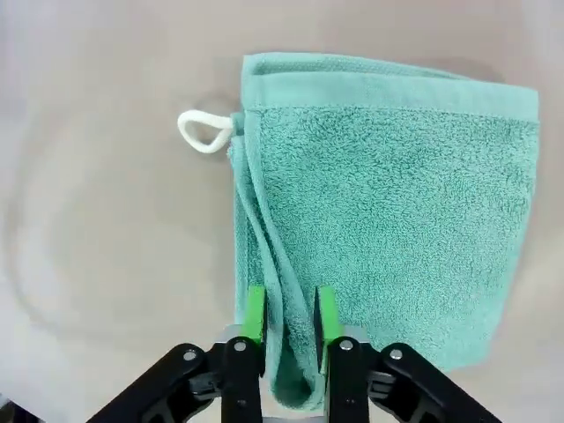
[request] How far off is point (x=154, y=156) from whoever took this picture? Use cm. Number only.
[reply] 18.4
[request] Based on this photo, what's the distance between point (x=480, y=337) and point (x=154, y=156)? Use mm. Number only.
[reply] 242
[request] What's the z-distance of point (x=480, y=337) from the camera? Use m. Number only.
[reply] 0.175
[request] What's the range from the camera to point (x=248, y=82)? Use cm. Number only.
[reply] 14.4
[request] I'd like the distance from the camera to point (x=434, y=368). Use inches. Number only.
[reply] 3.4
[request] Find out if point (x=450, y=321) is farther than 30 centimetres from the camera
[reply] No.
